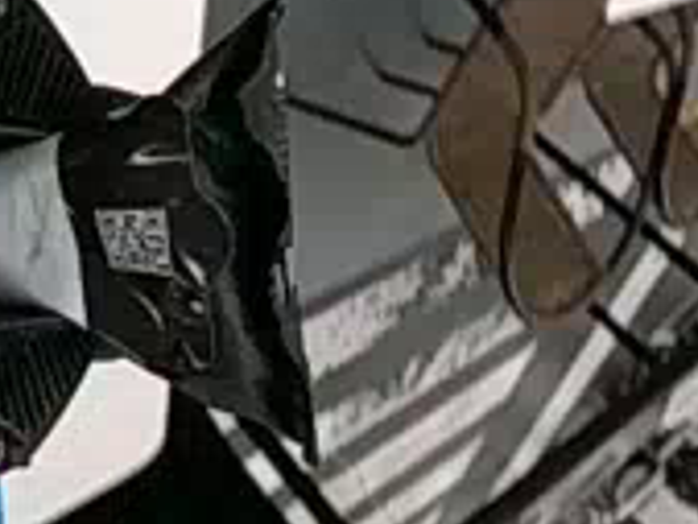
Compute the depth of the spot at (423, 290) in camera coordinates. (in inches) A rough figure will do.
Looks like 127 inches.
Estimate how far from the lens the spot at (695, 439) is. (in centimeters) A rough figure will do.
Roughly 857 centimeters from the viewpoint.
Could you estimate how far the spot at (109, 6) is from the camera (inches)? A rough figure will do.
Roughly 19 inches.
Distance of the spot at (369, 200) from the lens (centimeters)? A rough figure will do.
It's 251 centimeters away.
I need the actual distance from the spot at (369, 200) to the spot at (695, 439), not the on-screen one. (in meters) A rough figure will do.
I'd say 7.17 meters.
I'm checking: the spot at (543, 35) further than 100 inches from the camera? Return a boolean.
false
